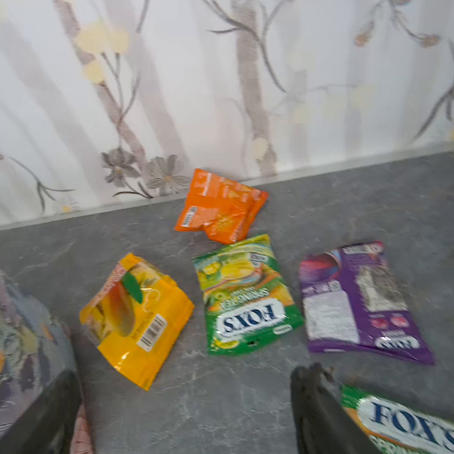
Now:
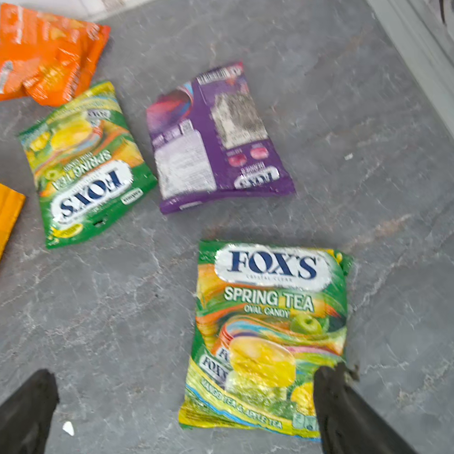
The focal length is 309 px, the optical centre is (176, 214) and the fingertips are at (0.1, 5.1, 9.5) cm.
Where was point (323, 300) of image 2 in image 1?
out of view
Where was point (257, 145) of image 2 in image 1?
[398, 314]
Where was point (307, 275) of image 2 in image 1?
[453, 448]
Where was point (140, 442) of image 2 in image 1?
out of view
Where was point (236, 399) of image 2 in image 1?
out of view
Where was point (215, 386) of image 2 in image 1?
out of view
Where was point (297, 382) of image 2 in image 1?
out of view
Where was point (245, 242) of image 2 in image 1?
[386, 398]
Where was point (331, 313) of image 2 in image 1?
out of view
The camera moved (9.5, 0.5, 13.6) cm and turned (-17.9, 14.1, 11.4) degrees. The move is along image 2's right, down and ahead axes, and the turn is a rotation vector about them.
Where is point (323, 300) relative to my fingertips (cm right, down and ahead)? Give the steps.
In image 1: out of view, so can't triangulate
Depth ~ 25.2 cm
Right of the camera ~ 11.9 cm
Down from the camera ~ 6.6 cm
Offset = (right, down, depth) - fingertips = (11.9, 6.6, 25.2) - (0.1, 5.1, 9.5) = (11.8, 1.5, 15.7) cm
If I closed now, would that point be between the fingertips? no
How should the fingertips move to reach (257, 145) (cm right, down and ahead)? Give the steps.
In image 1: (398, 314)
Lens distortion: small
Corrected for the turn = (398, 314) rotated by (17.9, -14.1, -11.4) degrees = (298, 177)
Disparity in x = 298 - 257 = 41 px
Pixels from centre = 298 - 176 = 122 px
Depth = (focal length * move right - pixels from centre * move ahead) / disparity = (309 * 9.5 - 122 * 13.6) / 41 = (2935.5 - 1659.2) / 41 = 1276.3 / 41 = 31.1 cm
Right of the camera ~ 8.1 cm
Down from the camera ~ -6.5 cm
Offset = (right, down, depth) - fingertips = (8.1, -6.5, 31.1) - (0.1, 5.1, 9.5) = (8.0, -11.6, 21.6) cm
If I closed now, would that point be between the fingertips? no
